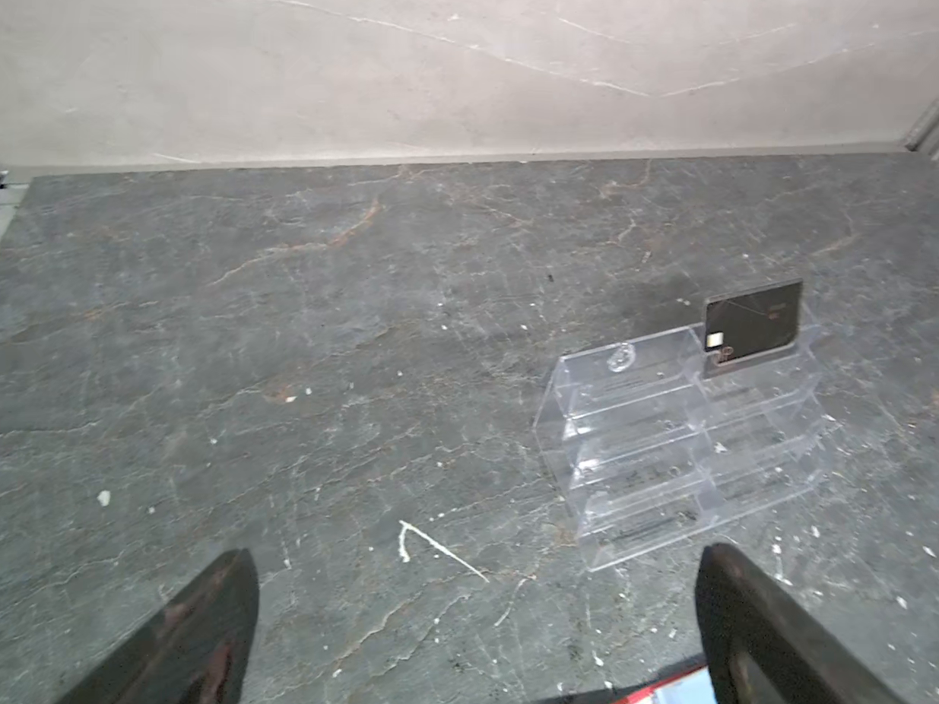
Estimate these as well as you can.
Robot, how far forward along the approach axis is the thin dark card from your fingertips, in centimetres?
Around 25.5 cm.
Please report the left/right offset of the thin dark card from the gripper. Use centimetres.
19.9 cm right.
